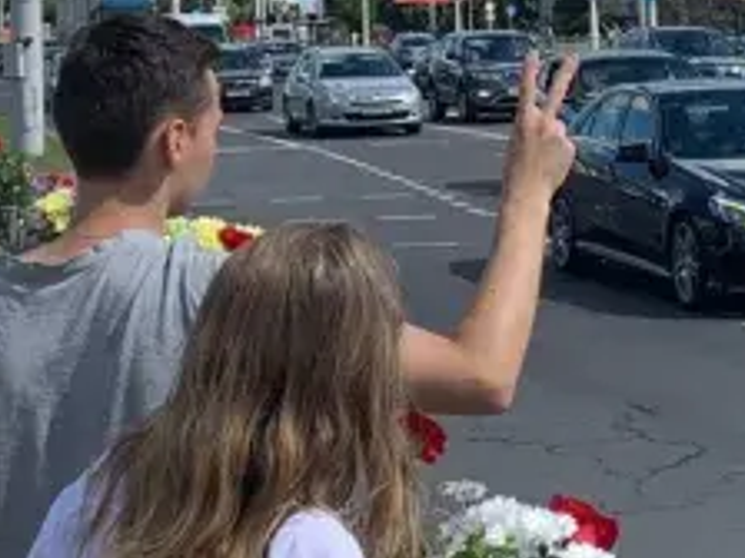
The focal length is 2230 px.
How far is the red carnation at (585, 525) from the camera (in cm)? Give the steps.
Endpoints: (548, 508), (619, 536)
Physical span ≈ 12.9 cm
Apparent span = √((619 − 548)² + (536 − 508)²) = 76 px
Distance from the camera = focal length × physical span ÷ apparent span = 2230 × 12.9 ÷ 76 = 378.5 cm
